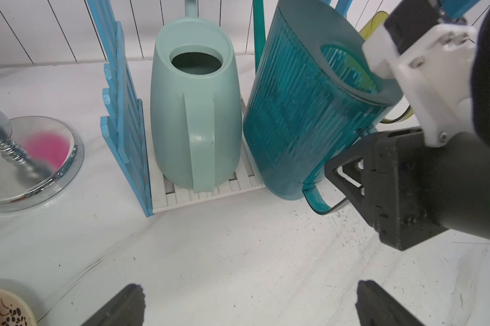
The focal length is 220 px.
* **lateral move to align with the pale mint watering can @ [195, 90]:** 4.2 cm left
* **planar end effector move to the dark teal container @ [318, 98]:** 7.1 cm right, then 4.8 cm up
* **the dark teal container @ [318, 98] forward distance from tips along the gripper's pointing direction:** 14.1 cm
